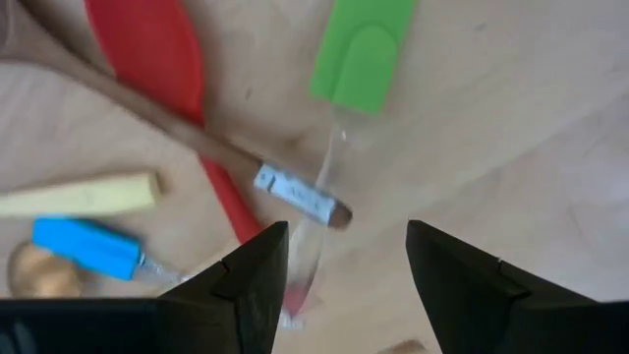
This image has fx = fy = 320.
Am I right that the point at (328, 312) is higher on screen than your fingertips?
No.
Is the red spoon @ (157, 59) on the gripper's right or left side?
To grasp the red spoon @ (157, 59), the jaws have to slide left.
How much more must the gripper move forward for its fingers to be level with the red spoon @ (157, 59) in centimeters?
The fingertips would draw level with the red spoon @ (157, 59) after a forward move of 4.7 centimetres.
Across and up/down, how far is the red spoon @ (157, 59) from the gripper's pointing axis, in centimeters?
The sideways and vertical offset from the gripper's axis to the red spoon @ (157, 59) is 7.7 centimetres to the left and 5.6 centimetres up.
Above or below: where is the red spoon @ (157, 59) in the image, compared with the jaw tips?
In the image, the red spoon @ (157, 59) is above the jaw tips.
